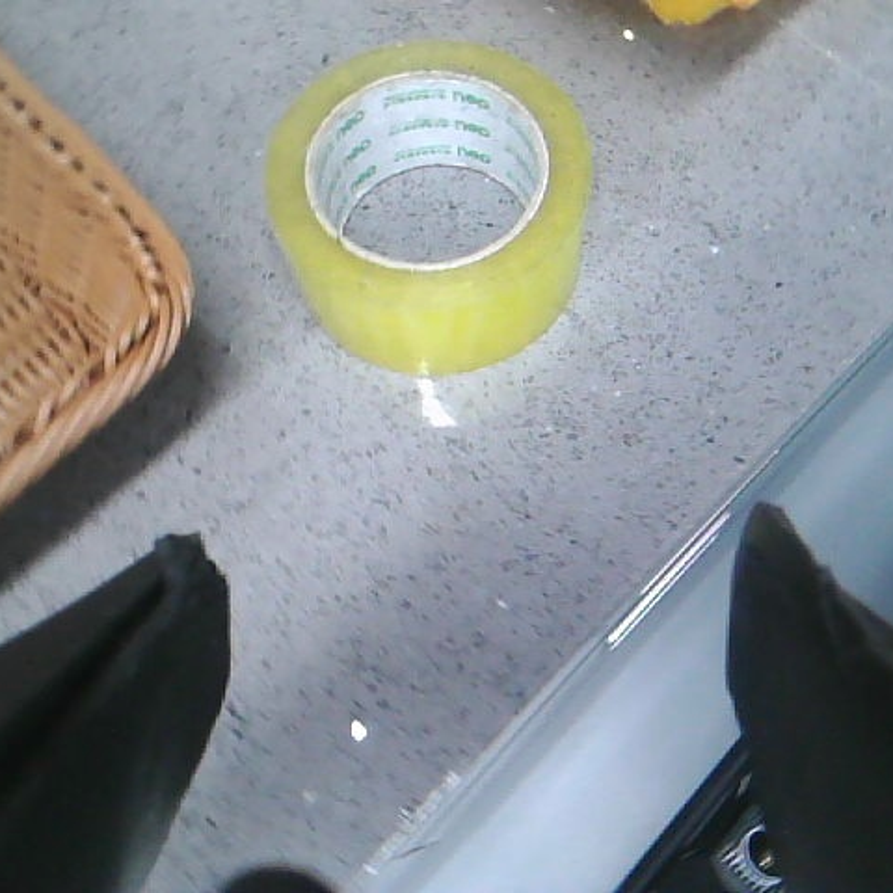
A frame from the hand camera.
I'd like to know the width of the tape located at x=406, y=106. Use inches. 4.1 in
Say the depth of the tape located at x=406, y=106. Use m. 0.336 m
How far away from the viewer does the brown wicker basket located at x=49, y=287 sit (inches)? 12.9 in
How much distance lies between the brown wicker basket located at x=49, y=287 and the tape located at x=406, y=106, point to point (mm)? 143 mm
